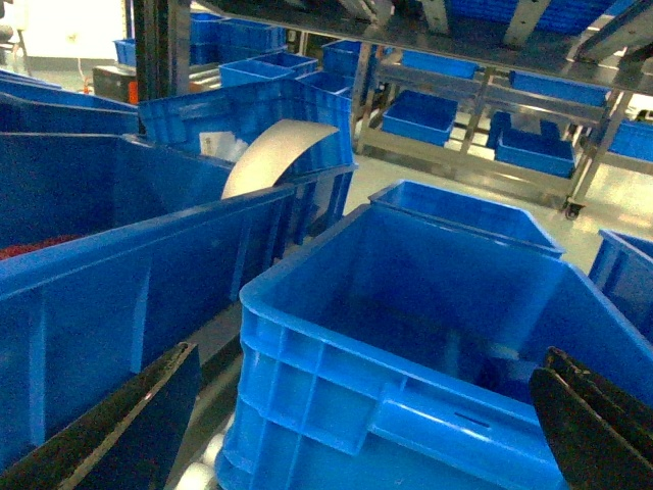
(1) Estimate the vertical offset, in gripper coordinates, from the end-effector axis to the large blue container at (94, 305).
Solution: Down by 5.0 inches.
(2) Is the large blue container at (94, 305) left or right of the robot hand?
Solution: left
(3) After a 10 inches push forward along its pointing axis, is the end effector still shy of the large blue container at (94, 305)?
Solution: No.
